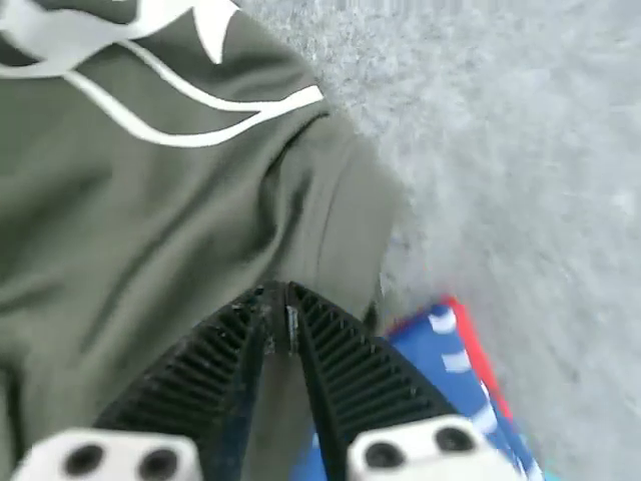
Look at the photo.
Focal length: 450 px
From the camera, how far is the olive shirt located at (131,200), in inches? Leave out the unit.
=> 5.9
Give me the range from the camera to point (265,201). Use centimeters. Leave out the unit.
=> 15.7
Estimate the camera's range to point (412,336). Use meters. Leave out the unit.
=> 0.163
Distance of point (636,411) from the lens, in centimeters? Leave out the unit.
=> 25.0
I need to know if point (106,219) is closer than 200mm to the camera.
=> Yes
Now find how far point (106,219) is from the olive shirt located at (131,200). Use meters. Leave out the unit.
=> 0.010
